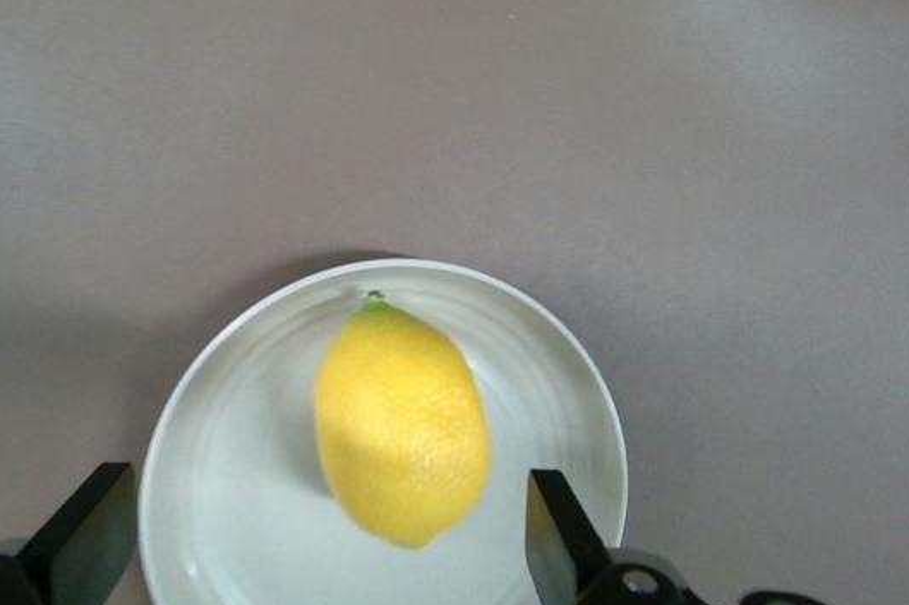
Compared to 200 millimetres, is the lemon wider?
nope
Which one is closer to the lens, the plate or the lemon, in this image?
lemon
